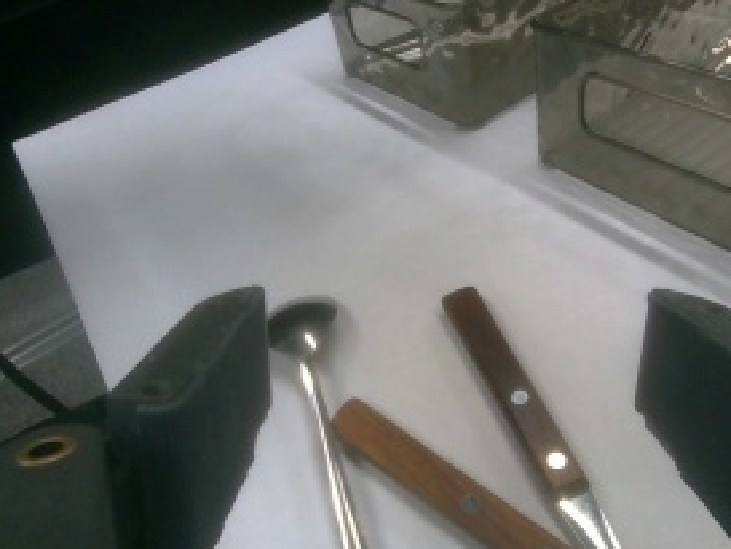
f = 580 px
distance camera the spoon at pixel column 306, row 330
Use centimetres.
25.2 cm
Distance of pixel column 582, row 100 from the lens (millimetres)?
264 mm
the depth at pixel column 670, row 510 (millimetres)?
173 mm
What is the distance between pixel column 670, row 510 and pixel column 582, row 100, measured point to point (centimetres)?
17.8 cm
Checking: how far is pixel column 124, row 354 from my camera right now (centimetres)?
27.9 cm
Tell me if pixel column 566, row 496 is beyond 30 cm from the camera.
no
